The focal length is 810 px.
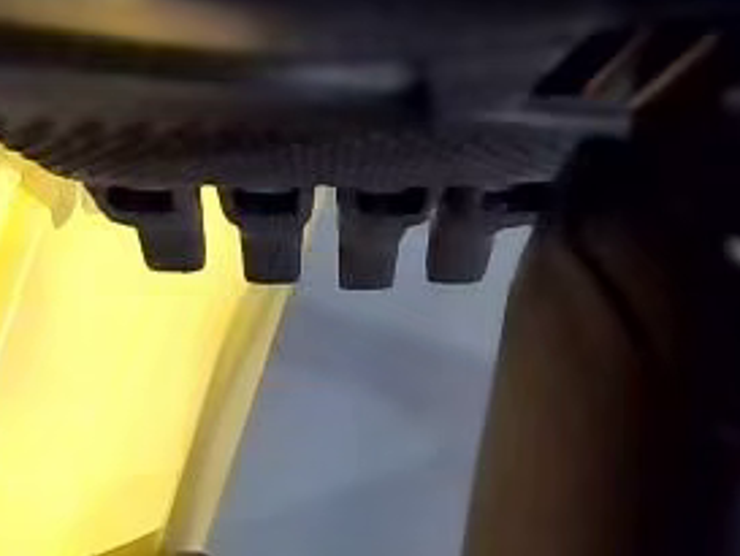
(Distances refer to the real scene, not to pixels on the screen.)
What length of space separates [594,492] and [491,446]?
0.013m

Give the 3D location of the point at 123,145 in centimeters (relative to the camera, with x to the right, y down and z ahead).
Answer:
(-2.2, -1.1, 7.2)

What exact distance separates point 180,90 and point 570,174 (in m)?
0.027

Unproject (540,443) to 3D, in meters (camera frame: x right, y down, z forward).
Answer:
(0.012, 0.011, 0.055)

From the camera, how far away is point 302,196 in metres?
0.107

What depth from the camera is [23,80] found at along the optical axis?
56mm

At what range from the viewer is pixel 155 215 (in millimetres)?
113

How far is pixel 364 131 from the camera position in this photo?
2.52 inches

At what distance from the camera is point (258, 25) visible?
0.051 metres

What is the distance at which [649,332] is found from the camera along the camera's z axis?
0.048 meters

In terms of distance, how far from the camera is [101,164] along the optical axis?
0.080m

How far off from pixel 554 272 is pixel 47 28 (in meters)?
0.036

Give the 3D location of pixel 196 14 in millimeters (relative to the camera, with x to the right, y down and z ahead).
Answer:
(-10, -16, 51)

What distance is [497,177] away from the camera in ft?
0.253

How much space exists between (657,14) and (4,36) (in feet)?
0.131

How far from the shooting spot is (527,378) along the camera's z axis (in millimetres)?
58

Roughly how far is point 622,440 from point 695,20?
2.5 centimetres
